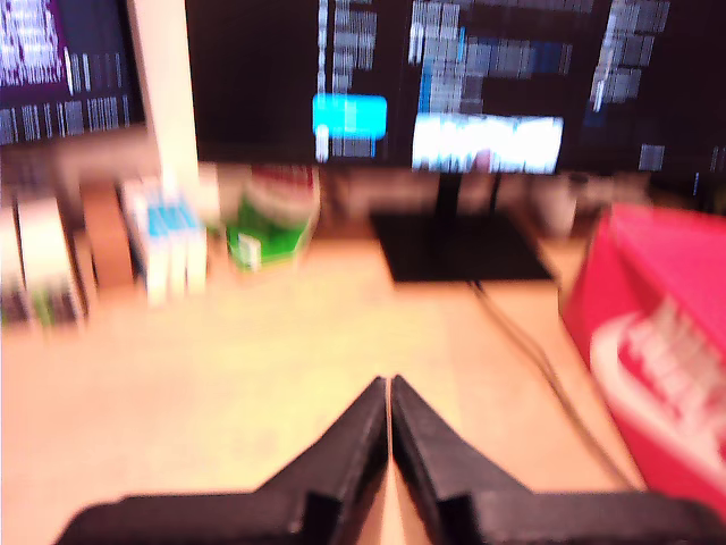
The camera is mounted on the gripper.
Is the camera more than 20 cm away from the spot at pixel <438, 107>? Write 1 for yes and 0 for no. 1
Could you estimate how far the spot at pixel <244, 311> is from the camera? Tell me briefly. It's 48.0 cm away.
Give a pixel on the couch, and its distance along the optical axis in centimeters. I don't see the couch anywhere in the frame.
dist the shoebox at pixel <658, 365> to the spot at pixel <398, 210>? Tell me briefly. Straight line: 38.4 cm.
